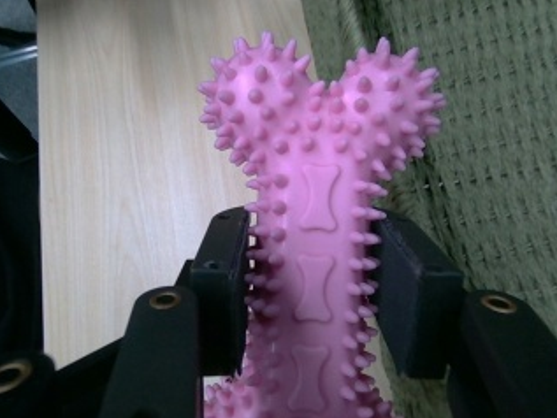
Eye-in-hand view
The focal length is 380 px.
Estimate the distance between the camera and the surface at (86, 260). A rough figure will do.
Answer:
11 inches.
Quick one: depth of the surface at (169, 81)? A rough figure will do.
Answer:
12 inches.
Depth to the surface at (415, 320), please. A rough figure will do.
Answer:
3 inches.
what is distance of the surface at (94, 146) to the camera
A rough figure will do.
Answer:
12 inches.
